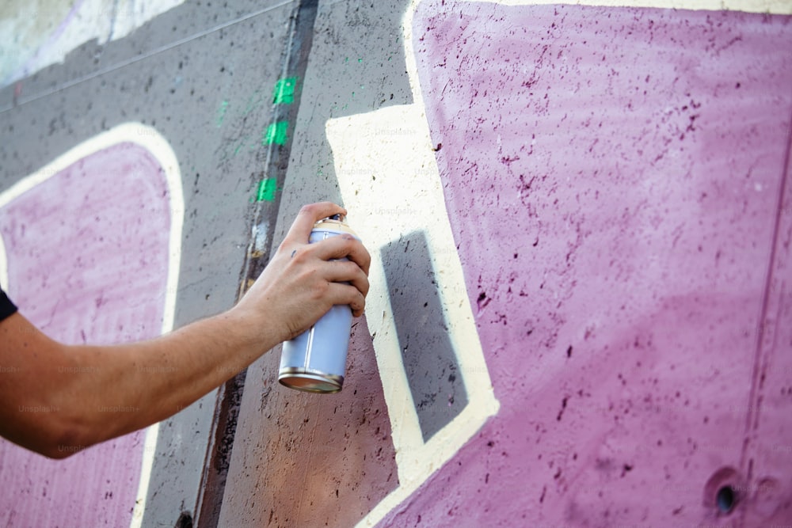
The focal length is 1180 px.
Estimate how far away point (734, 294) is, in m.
1.077
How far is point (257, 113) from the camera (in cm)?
160.0
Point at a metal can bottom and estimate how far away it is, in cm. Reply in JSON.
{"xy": [310, 380], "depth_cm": 118.4}
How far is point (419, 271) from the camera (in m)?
1.305
